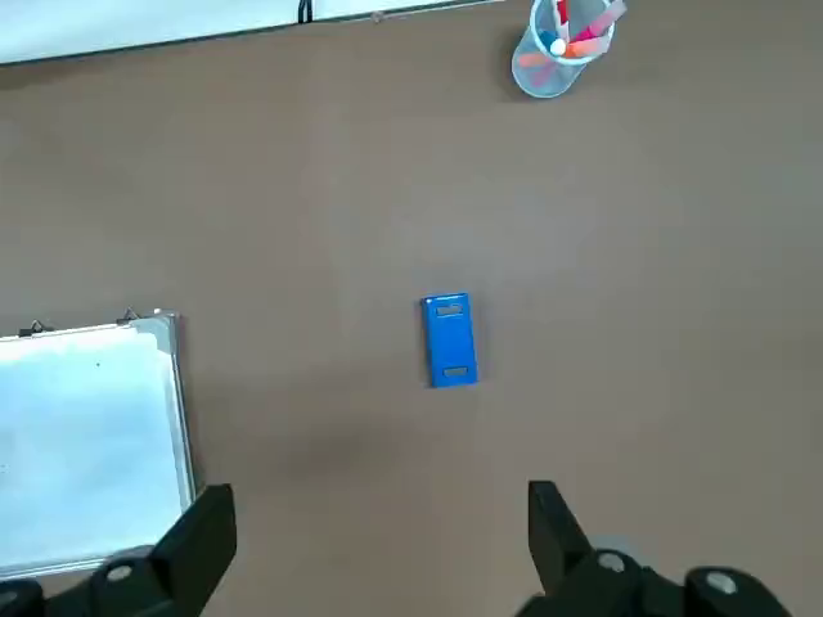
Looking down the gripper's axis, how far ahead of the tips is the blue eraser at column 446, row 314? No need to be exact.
~17 inches.
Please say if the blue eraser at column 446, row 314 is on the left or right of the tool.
Right.
